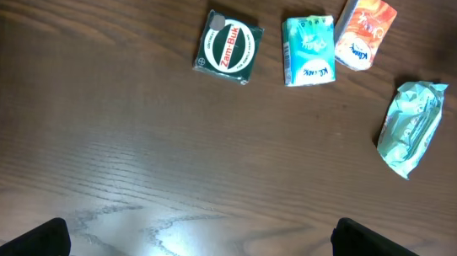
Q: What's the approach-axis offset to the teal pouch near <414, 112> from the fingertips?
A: Something like 25.2 centimeters.
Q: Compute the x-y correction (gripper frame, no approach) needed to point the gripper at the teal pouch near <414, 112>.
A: Go 27.4 centimeters right and 5.0 centimeters down.
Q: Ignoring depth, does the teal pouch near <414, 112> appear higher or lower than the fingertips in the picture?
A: The teal pouch near <414, 112> is higher in the picture.
